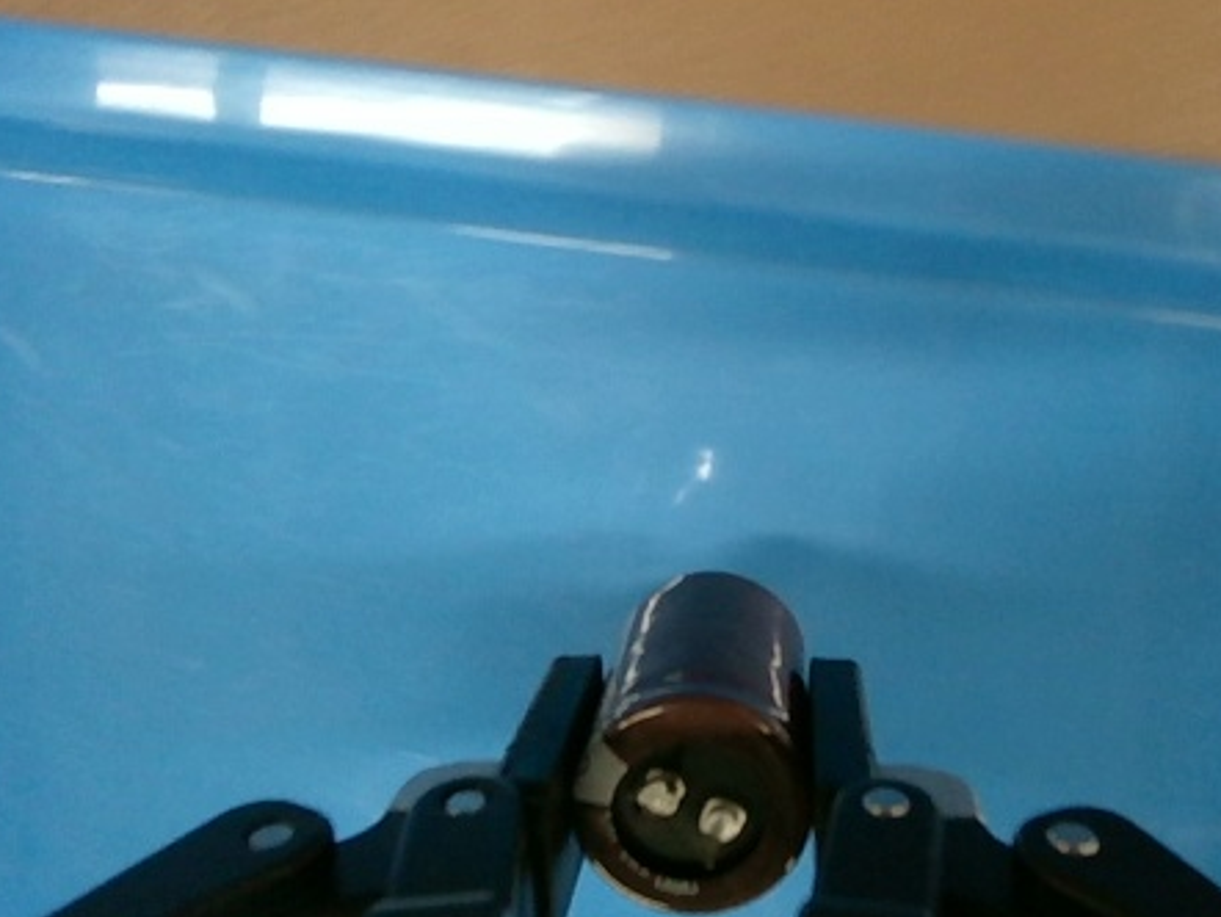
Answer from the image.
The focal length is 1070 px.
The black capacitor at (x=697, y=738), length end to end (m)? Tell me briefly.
Estimated 0.049 metres.

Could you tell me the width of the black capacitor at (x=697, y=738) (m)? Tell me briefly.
About 0.028 metres.

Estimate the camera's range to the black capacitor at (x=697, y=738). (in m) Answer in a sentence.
It's about 0.133 metres away.

